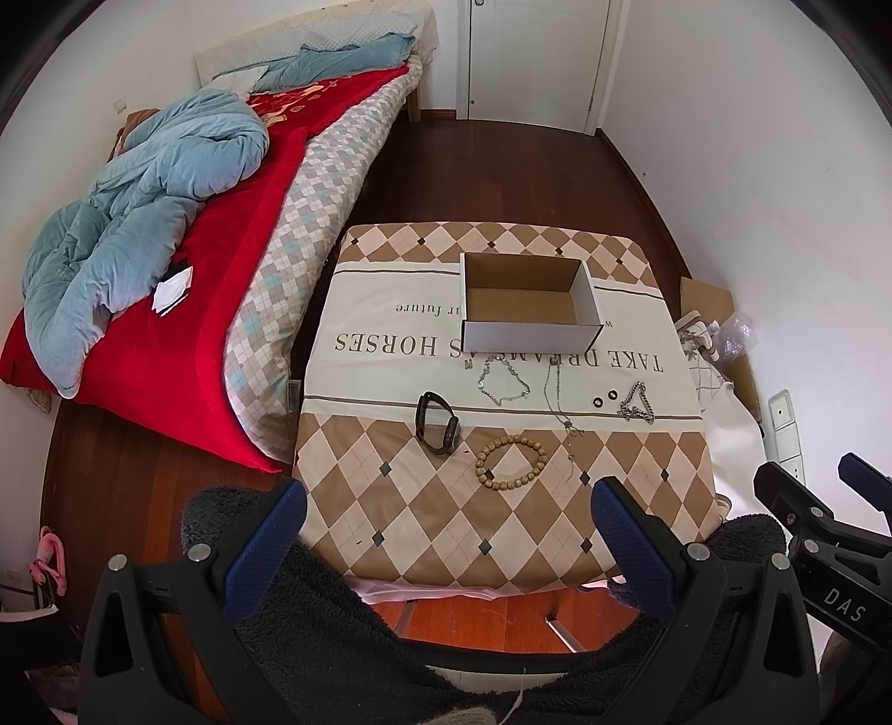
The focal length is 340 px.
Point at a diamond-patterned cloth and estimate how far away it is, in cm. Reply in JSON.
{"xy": [323, 192], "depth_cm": 64.0}
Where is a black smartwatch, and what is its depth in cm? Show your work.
Pixel: (450, 436)
Edges: (435, 454), (438, 395)
Size in the image = sqrt((438 - 435)^2 + (454 - 395)^2) = 59 px
True size ≈ 7.2 cm
Depth = focal length * true size / size in the image = 340 * 7.2 / 59 = 41.5 cm
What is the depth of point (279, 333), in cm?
50.1
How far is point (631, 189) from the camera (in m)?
1.461
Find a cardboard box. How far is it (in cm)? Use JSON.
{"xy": [522, 303], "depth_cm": 50.0}
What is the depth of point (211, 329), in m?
0.422
